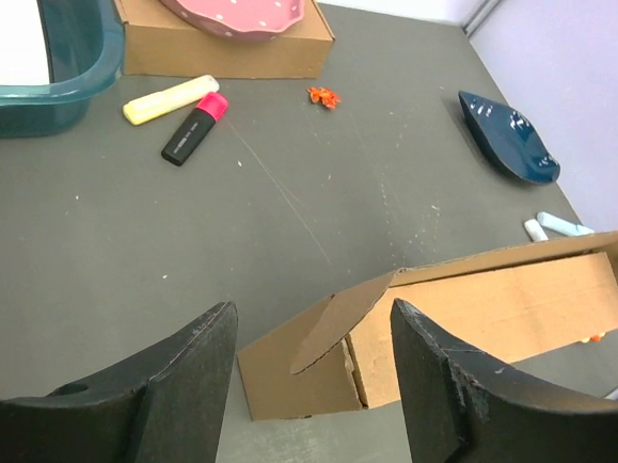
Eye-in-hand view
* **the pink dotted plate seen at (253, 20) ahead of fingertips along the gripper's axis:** 426 millimetres
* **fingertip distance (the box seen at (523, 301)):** 195 millimetres
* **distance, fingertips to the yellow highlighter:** 371 millimetres
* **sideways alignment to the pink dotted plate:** 69 millimetres to the left
